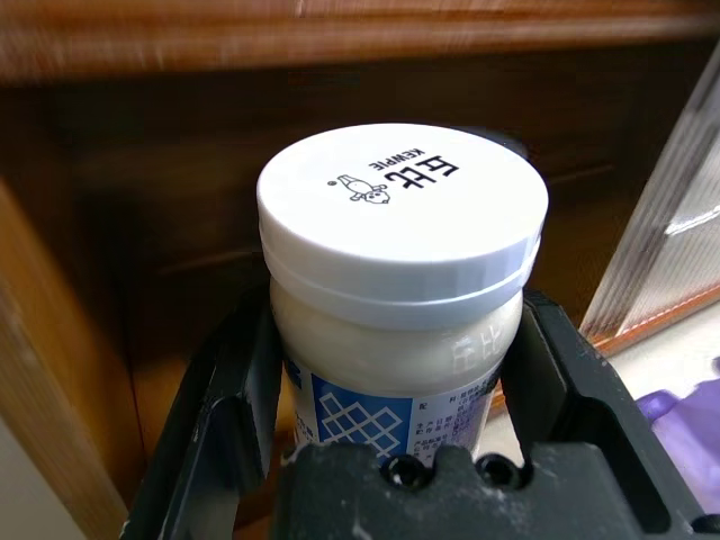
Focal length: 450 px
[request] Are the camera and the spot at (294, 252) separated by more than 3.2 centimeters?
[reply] Yes
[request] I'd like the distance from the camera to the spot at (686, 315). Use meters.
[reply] 0.251 meters
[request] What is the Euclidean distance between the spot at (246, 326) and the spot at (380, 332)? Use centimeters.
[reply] 2.7 centimeters
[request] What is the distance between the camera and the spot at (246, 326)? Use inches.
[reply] 3.2 inches
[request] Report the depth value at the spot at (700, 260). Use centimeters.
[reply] 22.8 centimeters
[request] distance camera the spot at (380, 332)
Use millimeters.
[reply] 68 millimeters
